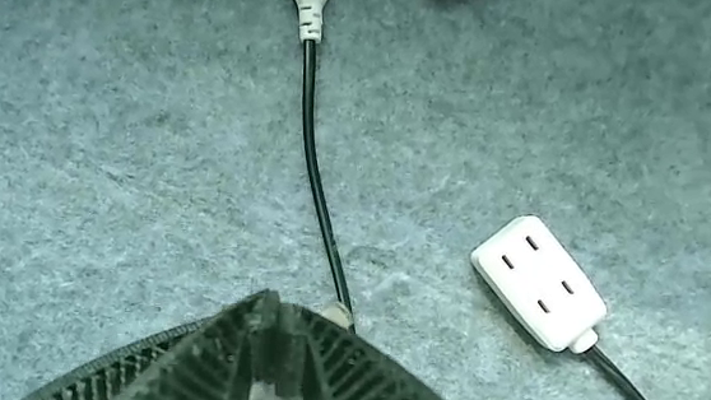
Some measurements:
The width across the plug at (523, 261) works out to 3 centimetres.
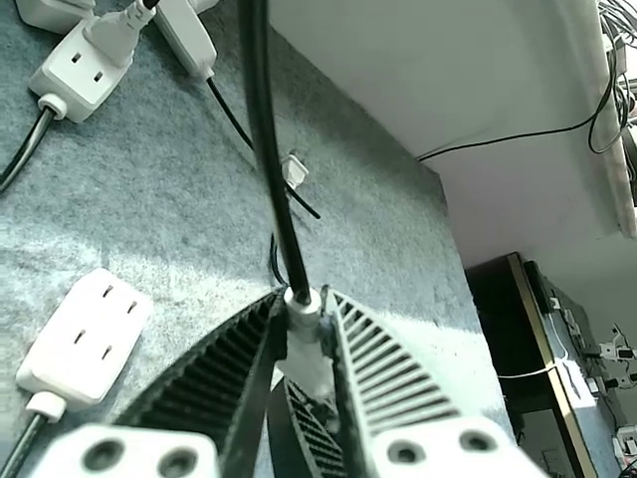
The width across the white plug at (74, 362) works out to 3 centimetres.
